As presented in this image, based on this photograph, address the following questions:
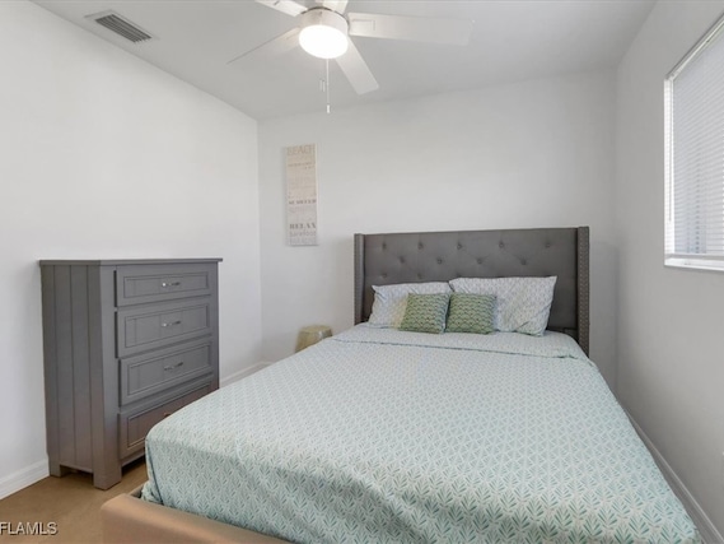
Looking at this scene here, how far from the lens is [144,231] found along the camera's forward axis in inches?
105

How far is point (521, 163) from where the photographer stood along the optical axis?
2.83m

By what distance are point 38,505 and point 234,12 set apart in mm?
2689

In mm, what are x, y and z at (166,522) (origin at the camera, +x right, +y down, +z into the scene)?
(-565, 727, 1106)

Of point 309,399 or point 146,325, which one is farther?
point 146,325

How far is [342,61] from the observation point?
190 centimetres

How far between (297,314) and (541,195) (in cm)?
237

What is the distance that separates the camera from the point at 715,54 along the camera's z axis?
1455 millimetres

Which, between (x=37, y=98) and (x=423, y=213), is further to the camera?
(x=423, y=213)

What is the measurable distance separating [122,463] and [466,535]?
1.98 m

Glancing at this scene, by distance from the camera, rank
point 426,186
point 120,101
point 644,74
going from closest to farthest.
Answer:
1. point 644,74
2. point 120,101
3. point 426,186

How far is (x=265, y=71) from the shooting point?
2.74 meters

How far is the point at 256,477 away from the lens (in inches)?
41.9

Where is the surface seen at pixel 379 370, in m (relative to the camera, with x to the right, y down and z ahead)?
(0.09, 0.45, 1.72)

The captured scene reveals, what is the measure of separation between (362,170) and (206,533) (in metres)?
2.82

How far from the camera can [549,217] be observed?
9.12 feet

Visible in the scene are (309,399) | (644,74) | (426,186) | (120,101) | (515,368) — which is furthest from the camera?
(426,186)

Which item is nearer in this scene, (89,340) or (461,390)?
(461,390)

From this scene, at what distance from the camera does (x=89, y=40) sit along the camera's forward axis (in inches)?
90.9

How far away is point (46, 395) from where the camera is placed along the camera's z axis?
6.95 feet

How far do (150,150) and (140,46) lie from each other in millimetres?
642

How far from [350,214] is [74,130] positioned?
1.97m

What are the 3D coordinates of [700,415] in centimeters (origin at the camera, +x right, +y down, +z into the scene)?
(140, 59, 148)
